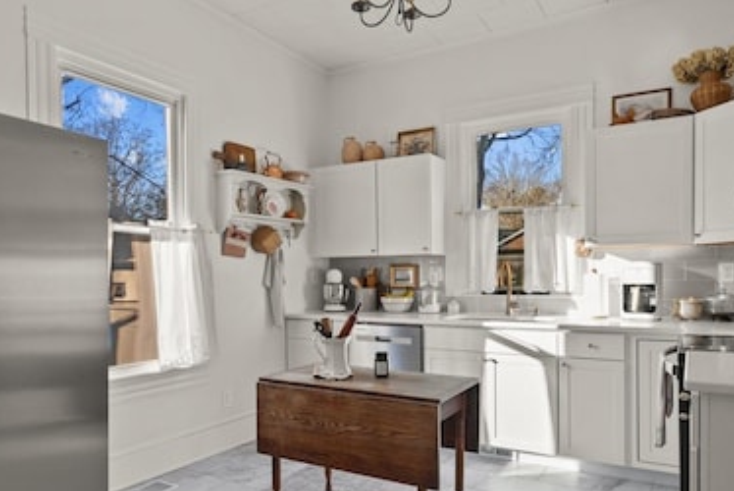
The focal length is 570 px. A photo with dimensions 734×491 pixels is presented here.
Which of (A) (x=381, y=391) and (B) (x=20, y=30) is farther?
(B) (x=20, y=30)

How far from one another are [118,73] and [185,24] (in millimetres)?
657

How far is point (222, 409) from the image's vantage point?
3847 mm

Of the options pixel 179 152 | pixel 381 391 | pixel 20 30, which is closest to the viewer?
pixel 381 391

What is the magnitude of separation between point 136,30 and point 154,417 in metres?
2.26

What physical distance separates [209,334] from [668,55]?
11.3ft

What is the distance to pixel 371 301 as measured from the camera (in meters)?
4.60

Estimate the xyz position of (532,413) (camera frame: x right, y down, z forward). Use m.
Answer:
(1.03, 1.04, 3.42)

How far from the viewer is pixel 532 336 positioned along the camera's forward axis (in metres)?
3.46

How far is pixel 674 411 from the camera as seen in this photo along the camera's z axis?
8.97 feet

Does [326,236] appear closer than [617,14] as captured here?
No

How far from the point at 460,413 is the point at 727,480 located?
121cm

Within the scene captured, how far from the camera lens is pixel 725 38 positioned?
11.5ft

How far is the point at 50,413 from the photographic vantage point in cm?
201

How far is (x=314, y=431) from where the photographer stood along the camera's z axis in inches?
96.7

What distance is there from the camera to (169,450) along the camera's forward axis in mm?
3455

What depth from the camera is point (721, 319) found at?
3.29 meters

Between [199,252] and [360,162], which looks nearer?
[199,252]

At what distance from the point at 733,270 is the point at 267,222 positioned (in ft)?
10.1

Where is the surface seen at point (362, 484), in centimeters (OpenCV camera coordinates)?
(-3, 136, 314)

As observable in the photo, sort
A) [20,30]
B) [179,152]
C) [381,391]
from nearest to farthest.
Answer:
[381,391], [20,30], [179,152]

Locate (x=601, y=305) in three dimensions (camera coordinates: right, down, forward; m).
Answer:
(1.58, 0.41, 3.77)

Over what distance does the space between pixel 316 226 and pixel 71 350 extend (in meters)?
2.78
